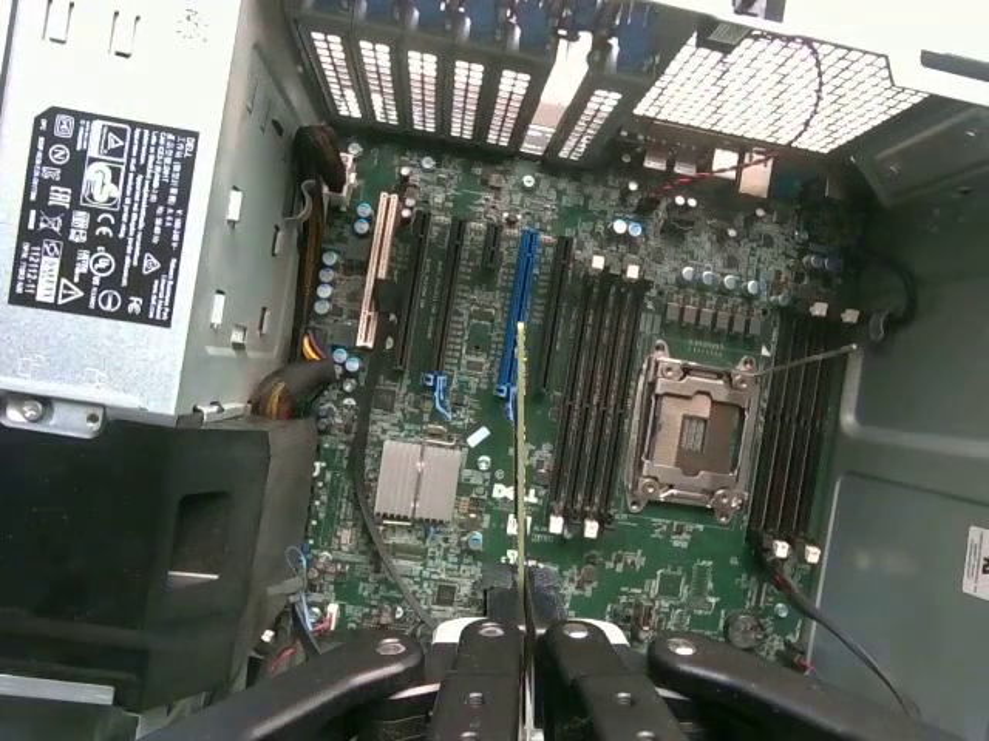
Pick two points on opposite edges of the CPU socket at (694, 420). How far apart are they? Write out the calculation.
Real size ≈ 8.4 cm
Endpoints: (684, 504), (701, 364)
Size in the image = √((701 − 684)² + (504 − 364)²) = 141 px
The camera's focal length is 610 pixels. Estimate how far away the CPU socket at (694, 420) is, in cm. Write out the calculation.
Depth = focal length × real size ÷ size in the image = 610 × 8.4 ÷ 141 = 36.3 cm
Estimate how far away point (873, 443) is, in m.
0.346
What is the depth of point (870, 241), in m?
0.371
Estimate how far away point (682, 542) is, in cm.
36.6
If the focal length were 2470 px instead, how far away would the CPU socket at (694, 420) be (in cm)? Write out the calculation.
Depth = focal length × real size ÷ size in the image = 2470 × 8.4 ÷ 141 = 147.1 cm
